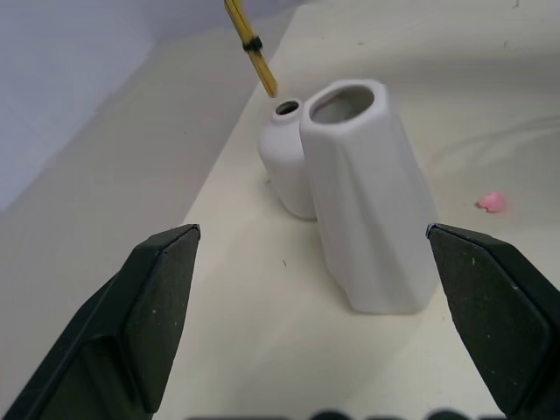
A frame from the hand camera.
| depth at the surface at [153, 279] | 7 centimetres |
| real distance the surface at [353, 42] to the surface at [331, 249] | 42 centimetres |
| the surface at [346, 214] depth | 17 centimetres |
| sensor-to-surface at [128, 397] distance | 7 centimetres |
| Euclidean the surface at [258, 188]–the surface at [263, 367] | 19 centimetres |
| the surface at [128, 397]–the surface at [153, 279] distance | 2 centimetres |
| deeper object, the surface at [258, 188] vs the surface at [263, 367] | The surface at [258, 188] |
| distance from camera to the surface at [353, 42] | 51 centimetres |
